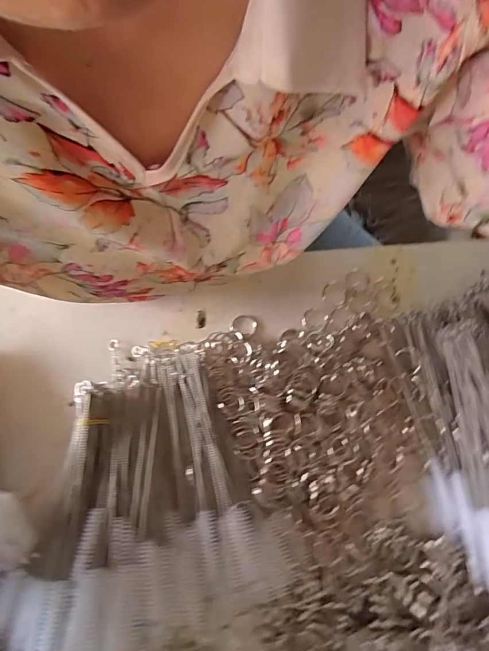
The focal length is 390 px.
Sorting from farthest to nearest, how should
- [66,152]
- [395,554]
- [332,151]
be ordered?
[395,554]
[332,151]
[66,152]

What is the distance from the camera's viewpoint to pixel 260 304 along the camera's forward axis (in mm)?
392

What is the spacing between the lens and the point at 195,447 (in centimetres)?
33.5

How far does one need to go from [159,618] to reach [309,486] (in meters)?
0.146

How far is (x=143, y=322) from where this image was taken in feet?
1.263

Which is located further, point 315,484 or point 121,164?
point 315,484

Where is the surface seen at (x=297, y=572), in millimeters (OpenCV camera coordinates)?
(41, 191, 301)

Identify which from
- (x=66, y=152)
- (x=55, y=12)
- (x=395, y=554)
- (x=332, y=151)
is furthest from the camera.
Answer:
(x=395, y=554)

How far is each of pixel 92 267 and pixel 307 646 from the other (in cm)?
32.4

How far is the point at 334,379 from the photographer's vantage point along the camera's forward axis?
357 mm

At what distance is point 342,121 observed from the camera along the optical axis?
0.701ft

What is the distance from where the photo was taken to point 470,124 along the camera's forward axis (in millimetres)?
190

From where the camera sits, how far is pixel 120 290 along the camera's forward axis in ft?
0.956

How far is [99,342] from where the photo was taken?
39.0 centimetres

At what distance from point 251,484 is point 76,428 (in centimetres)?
15.7

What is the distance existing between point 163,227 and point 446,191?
6.89 inches

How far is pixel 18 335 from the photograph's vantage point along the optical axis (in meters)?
0.389

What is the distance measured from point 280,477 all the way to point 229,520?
0.056 meters

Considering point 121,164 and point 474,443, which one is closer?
point 121,164

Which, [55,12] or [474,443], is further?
[474,443]

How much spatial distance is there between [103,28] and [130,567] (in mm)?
332

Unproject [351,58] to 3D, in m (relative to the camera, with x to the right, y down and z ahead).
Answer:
(0.049, -0.121, 0.176)

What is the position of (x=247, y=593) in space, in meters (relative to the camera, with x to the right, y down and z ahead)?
(0.002, 0.206, 0.298)
